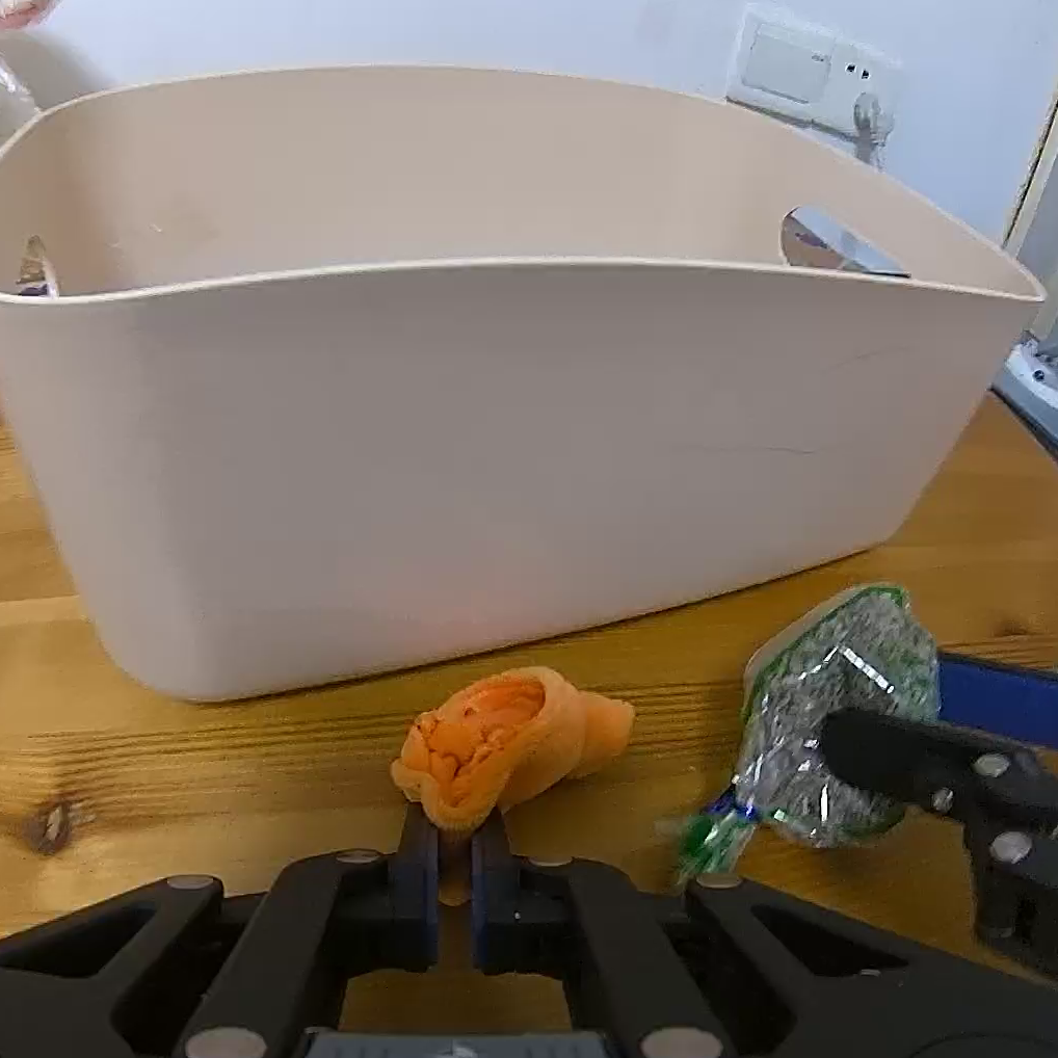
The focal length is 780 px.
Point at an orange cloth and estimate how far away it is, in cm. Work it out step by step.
Pixel: (505, 737)
Edge pixels: (480, 680), (539, 795)
Size in pixels = sqrt((539 - 480)^2 + (795 - 680)^2) = 129 px
Real size ≈ 2.6 cm
Distance from the camera = focal length * real size / size in pixels = 780 * 2.6 / 129 = 15.7 cm
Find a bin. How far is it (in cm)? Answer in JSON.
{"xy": [454, 455], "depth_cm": 13.6}
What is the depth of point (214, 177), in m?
0.242
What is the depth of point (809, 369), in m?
0.147
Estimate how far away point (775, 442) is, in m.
0.165
